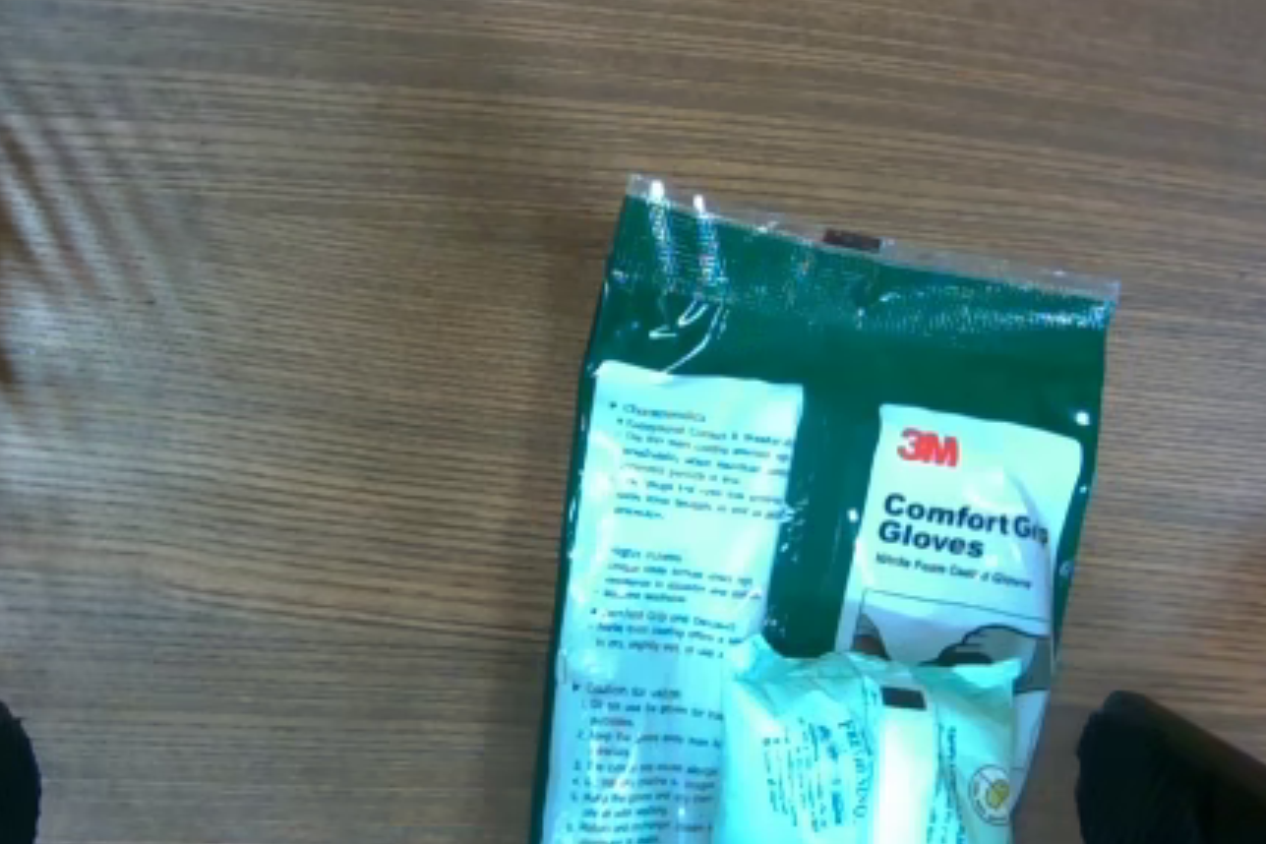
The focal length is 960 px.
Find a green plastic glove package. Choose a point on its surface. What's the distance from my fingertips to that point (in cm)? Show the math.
Where the fingertips would meet: at (573, 753), depth ≈ 9.5 cm
Green plastic glove package: at (845, 382), depth ≈ 23.5 cm
Forward = object depth - fingertip depth = 23.5 - 9.5 = 14.0 cm
Right of the fingertips ≈ 6.5 cm
Down from the fingertips ≈ -4.2 cm
Total distance = √(forward² + right² + down²) = √(14.0² + 6.5² + (-4.2)²) = 16.0 cm
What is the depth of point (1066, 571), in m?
0.252
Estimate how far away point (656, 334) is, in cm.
23.2
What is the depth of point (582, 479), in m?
0.232
